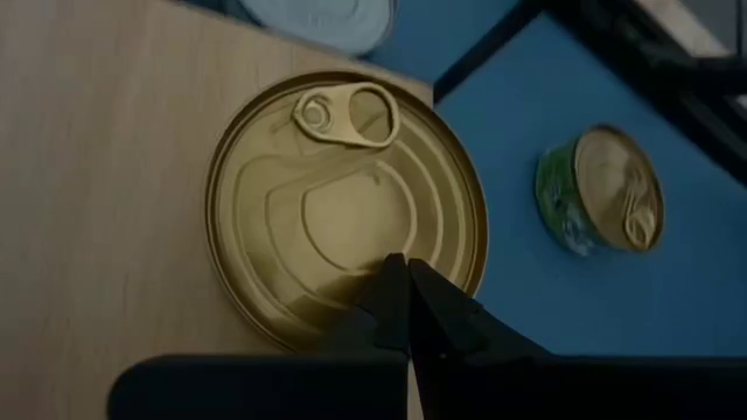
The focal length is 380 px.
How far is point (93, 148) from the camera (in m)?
0.116
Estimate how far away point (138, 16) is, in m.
0.132
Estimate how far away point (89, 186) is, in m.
0.112
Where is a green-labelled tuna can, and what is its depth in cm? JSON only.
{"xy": [598, 188], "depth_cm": 23.2}
